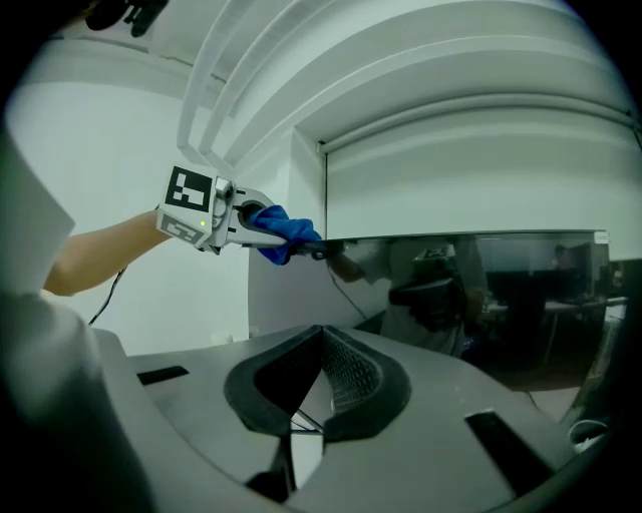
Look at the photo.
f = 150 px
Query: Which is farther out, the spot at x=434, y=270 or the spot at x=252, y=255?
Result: the spot at x=252, y=255
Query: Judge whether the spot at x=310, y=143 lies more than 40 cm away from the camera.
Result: yes
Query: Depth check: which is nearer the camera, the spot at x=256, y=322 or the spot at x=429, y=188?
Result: the spot at x=256, y=322
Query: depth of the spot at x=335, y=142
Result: 65.4 cm
